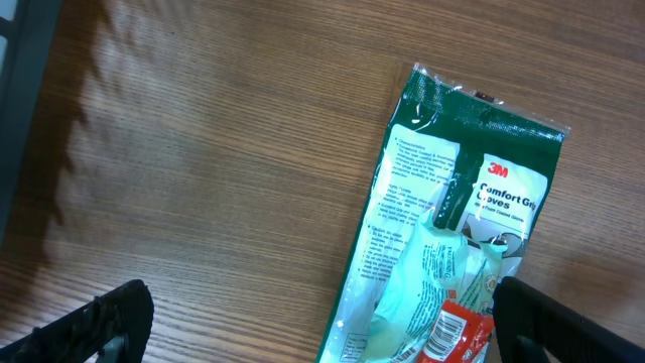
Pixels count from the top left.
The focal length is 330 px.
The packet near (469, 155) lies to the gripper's right.
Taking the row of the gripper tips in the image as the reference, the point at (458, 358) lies below it.
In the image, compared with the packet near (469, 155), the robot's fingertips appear lower.
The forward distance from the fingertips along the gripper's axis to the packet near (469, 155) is 15.6 cm.
